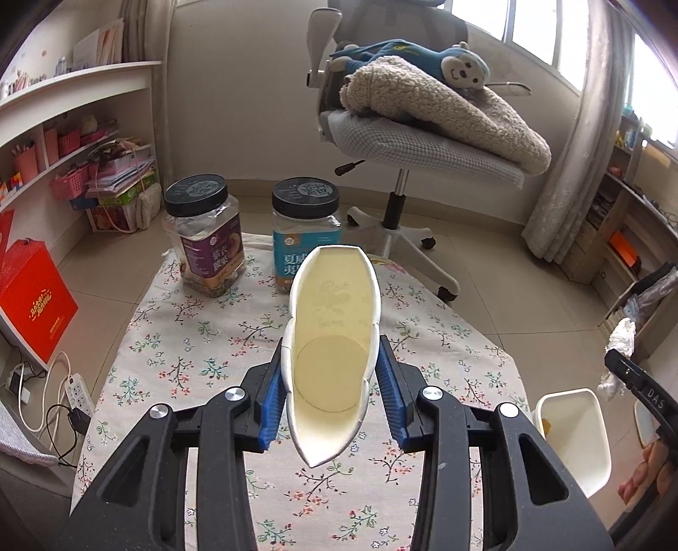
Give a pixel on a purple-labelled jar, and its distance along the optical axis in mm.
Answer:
[209,241], 317 mm

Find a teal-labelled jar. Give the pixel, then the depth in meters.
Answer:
(303, 229), 0.328 meters

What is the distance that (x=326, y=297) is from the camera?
11.8 centimetres

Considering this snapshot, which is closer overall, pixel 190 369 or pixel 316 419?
pixel 316 419

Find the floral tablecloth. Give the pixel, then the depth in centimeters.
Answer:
(190, 360), 29.7 centimeters

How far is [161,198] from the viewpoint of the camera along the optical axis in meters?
1.018

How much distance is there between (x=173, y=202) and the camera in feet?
0.908

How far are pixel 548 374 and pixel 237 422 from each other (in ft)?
3.248

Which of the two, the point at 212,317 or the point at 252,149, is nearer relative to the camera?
the point at 212,317

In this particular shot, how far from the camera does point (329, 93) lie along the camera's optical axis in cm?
60.6

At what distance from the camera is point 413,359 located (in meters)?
0.347

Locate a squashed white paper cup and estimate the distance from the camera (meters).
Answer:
(332, 339), 0.109 meters

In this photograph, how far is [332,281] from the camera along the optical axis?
4.79 inches

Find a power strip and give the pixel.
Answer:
(78, 390)

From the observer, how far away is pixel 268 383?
0.277 ft

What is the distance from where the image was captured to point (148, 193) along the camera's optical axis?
0.883 m

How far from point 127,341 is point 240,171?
1.054 meters

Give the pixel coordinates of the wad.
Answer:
[621, 339]

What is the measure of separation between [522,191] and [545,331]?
0.842 metres

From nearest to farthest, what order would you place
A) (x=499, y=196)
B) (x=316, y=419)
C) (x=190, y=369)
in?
(x=316, y=419)
(x=190, y=369)
(x=499, y=196)

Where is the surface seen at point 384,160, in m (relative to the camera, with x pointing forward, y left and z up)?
(0.397, -0.085, 0.201)

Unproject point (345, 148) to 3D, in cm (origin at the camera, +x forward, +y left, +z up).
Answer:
(42.1, -2.2, 23.4)

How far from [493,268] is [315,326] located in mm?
1173
